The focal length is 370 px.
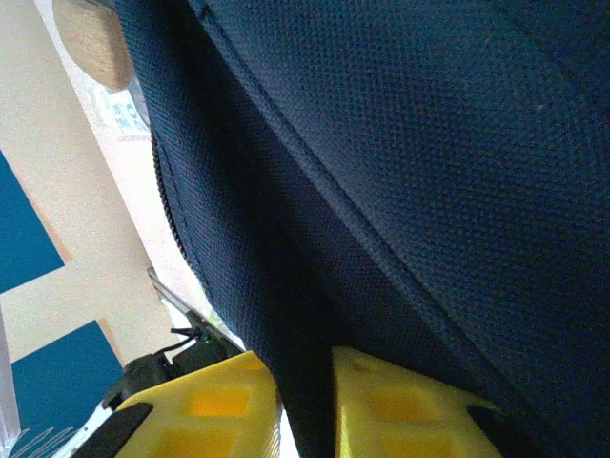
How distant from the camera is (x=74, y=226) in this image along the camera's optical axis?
0.672 meters

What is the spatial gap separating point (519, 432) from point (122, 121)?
467mm

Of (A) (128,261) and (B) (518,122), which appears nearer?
(B) (518,122)

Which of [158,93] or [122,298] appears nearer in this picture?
[158,93]

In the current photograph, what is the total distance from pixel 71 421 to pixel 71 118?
57.0cm

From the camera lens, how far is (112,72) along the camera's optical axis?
29.6cm

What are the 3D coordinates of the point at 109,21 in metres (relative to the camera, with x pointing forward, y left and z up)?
(0.282, 0.147, 0.157)

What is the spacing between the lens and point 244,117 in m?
0.076

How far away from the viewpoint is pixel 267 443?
0.063 metres

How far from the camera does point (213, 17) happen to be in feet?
0.214

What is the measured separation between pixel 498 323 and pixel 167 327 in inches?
34.18

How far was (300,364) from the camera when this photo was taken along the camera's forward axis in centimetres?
7.9

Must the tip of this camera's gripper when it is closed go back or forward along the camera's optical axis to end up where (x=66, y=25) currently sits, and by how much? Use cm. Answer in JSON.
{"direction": "forward", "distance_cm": 22.6}

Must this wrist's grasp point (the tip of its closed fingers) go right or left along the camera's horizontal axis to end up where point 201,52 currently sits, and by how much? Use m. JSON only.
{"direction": "left", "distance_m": 0.022}

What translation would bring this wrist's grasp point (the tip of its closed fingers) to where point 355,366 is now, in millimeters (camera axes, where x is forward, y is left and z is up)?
(-15, -10, 5)

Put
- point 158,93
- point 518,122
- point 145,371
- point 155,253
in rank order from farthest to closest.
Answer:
point 155,253, point 145,371, point 158,93, point 518,122

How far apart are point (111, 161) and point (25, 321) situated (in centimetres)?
32.4

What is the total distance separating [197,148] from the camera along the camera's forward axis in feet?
0.241

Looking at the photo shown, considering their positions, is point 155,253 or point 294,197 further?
point 155,253

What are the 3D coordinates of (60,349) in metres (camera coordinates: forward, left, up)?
(0.689, 0.450, -0.227)

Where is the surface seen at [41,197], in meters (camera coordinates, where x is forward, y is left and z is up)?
(0.632, 0.446, 0.051)

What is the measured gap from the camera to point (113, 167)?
610 mm

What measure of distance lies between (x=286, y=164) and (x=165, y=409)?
0.163 ft

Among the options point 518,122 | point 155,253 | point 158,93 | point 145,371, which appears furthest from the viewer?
point 155,253

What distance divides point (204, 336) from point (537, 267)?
0.558m

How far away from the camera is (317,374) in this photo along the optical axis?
8.2 centimetres

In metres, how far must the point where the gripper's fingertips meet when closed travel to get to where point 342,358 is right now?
0.015
